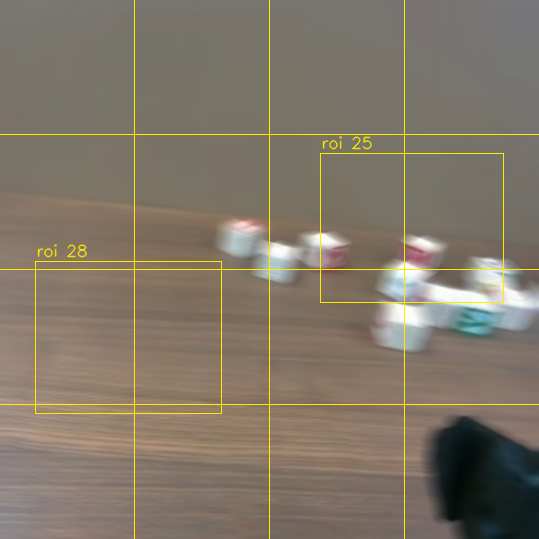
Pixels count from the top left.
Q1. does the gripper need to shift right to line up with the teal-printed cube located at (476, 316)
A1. Yes

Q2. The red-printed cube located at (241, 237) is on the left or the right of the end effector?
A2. Confirmed: right.

